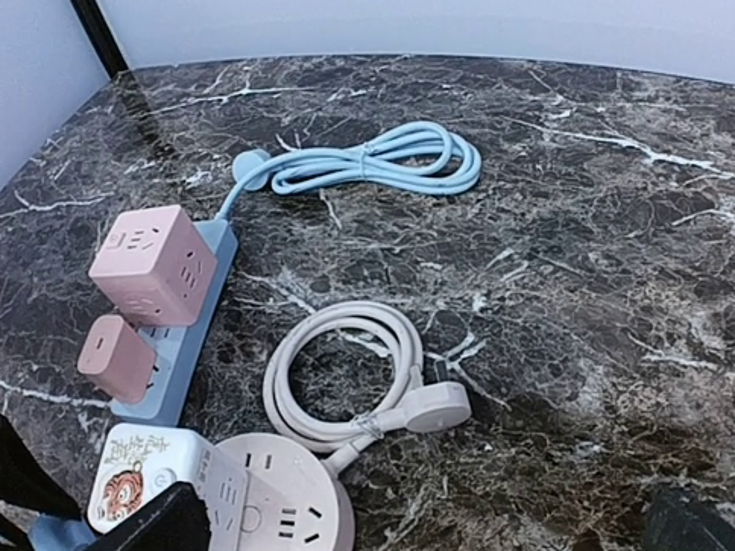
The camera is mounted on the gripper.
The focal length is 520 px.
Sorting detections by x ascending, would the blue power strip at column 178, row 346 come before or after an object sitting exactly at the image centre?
before
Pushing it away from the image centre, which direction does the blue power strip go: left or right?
left
